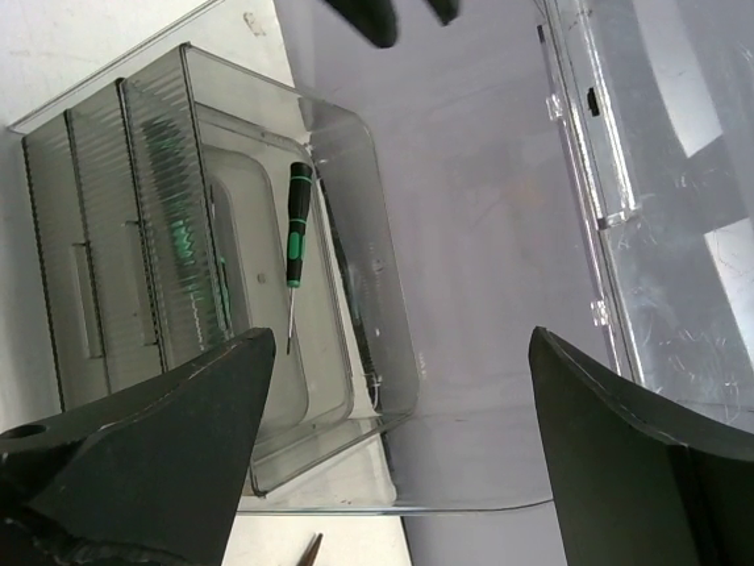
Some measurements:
Input: Based on the image, should the gripper go left or right to retreat from the pliers at column 313, row 546?
[A] right
[B] left
Output: [A]
Input: If the robot moves its gripper to the right, does the gripper move away from the screwdriver at column 299, row 171?
[A] Yes
[B] No
Output: [A]
Input: Should the screwdriver at column 299, row 171 go down or up in the frame in order to reach the pliers at column 313, row 546?
[A] down
[B] up
Output: [A]
